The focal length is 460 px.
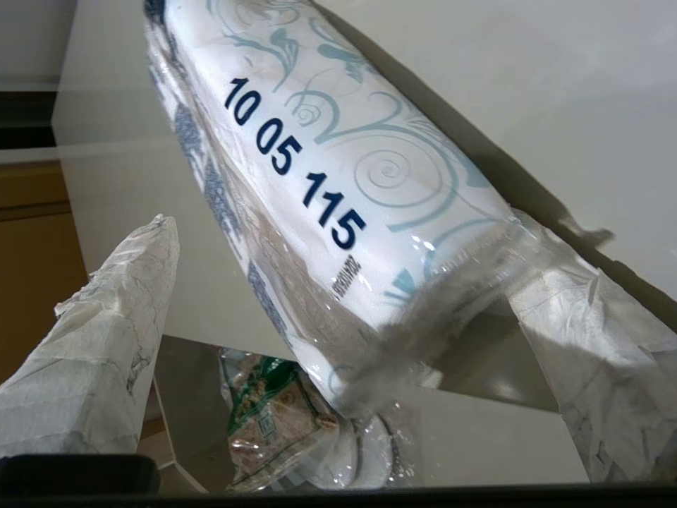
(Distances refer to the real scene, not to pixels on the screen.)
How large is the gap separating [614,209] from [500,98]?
0.063 meters

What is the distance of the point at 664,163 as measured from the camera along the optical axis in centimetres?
15.4

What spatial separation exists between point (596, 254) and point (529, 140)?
0.167 feet

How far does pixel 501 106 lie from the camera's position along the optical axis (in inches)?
7.61

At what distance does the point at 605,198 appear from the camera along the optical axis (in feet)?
0.555

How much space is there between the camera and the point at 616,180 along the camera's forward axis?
0.541ft

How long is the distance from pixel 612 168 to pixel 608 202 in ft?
0.039

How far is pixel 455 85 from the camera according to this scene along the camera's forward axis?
8.17 inches

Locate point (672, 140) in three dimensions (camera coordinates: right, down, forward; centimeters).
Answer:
(10.5, -3.6, 15.1)

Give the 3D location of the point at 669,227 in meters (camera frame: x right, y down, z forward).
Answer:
(0.109, -0.009, 0.158)

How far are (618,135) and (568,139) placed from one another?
17 millimetres

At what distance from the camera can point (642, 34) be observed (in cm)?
15.4

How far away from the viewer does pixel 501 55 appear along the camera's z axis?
0.190 meters

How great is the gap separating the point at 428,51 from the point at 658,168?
0.109m

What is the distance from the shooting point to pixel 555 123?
17.8cm

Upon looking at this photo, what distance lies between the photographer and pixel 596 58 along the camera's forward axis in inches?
6.49

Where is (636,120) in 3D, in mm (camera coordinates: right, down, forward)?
(98, -44, 157)

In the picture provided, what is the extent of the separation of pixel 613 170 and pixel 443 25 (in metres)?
0.098
